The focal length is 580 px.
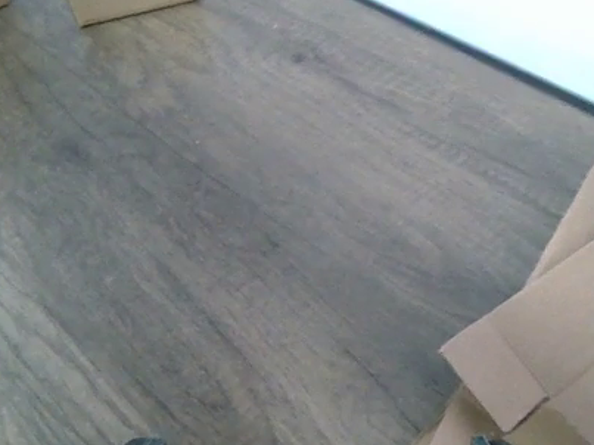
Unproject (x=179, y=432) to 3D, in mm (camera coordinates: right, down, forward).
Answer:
(-60, 107, 287)

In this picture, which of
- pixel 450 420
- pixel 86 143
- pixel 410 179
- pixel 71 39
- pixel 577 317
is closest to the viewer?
pixel 450 420

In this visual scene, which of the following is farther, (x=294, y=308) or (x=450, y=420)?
(x=294, y=308)

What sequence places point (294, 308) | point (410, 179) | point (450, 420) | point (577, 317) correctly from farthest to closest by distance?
1. point (410, 179)
2. point (294, 308)
3. point (577, 317)
4. point (450, 420)

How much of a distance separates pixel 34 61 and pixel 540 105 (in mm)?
415

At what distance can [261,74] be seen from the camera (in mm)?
472

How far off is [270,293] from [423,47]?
26.4cm

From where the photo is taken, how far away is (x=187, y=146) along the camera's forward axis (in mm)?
423

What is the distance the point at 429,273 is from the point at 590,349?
0.098 meters

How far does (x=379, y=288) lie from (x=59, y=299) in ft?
0.627

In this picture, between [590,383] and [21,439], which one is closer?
[590,383]

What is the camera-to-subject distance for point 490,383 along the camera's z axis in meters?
0.251

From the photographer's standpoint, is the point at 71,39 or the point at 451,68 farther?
the point at 71,39

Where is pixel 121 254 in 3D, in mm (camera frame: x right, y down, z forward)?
(-110, 20, 364)

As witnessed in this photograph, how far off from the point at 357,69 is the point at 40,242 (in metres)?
0.270

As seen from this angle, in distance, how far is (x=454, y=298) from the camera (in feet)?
1.070

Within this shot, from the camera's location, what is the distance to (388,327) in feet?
1.040

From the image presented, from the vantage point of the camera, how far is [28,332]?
33.1 cm

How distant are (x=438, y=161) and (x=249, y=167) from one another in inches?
5.13

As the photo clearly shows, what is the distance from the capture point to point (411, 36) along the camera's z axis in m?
0.493

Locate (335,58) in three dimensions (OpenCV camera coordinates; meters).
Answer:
(0.032, -0.134, 0.480)

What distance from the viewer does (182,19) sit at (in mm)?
532

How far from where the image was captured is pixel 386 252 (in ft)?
1.150
